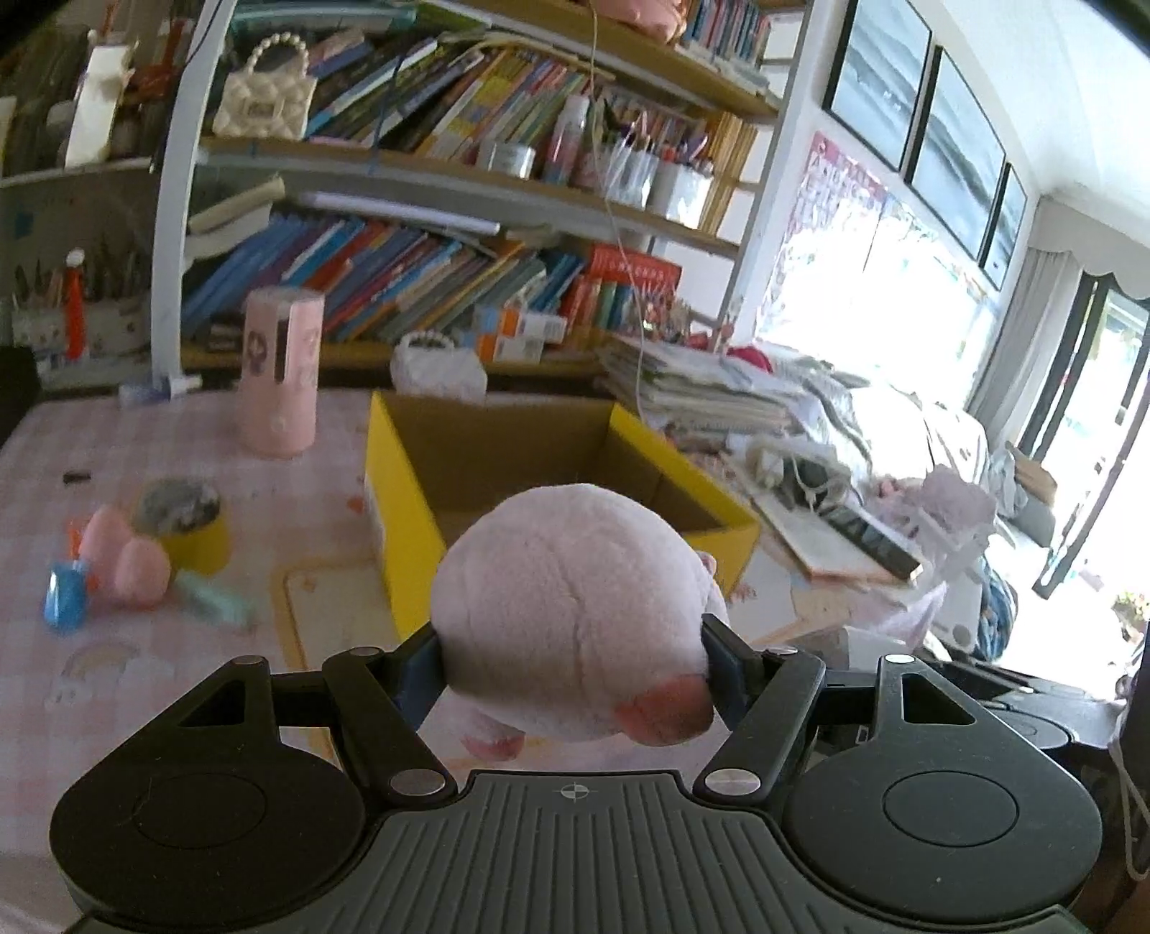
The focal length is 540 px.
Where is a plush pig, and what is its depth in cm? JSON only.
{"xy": [572, 618], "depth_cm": 11.1}
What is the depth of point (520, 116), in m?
0.665
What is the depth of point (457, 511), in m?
0.499
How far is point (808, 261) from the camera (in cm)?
142.1
